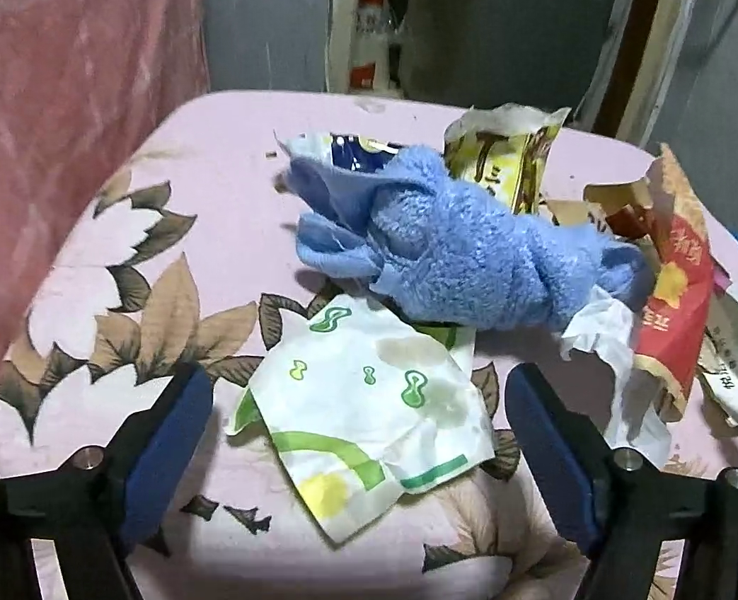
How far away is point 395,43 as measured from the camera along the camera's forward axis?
145.6 centimetres

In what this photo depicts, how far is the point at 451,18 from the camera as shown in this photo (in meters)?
1.006

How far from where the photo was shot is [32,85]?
0.518 ft

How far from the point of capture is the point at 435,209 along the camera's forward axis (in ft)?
0.453

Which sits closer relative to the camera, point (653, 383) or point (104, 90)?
point (653, 383)

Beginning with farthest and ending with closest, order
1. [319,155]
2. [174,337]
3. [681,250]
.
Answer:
[319,155] > [174,337] > [681,250]

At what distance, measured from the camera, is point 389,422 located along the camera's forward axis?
121mm

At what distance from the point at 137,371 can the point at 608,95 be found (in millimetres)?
1148

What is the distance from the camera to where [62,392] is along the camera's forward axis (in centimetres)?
12.4

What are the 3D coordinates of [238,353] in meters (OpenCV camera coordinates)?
(-0.047, 0.020, 0.151)

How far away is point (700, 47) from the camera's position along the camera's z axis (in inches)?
25.59

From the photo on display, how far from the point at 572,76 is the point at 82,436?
1407mm

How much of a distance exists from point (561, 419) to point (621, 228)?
0.133m

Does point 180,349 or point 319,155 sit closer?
point 180,349

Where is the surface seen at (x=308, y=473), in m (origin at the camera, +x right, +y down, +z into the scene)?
(-0.015, 0.046, 0.107)

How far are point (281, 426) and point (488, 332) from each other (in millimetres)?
94

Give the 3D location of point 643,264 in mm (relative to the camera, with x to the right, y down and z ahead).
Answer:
(112, -12, 151)

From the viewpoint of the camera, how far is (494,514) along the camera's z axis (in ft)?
0.389

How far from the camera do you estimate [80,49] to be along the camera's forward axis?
0.644ft

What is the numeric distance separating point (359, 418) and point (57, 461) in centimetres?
10.0

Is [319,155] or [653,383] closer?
[653,383]

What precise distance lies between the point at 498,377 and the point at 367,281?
66mm

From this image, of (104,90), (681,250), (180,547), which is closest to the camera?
(180,547)
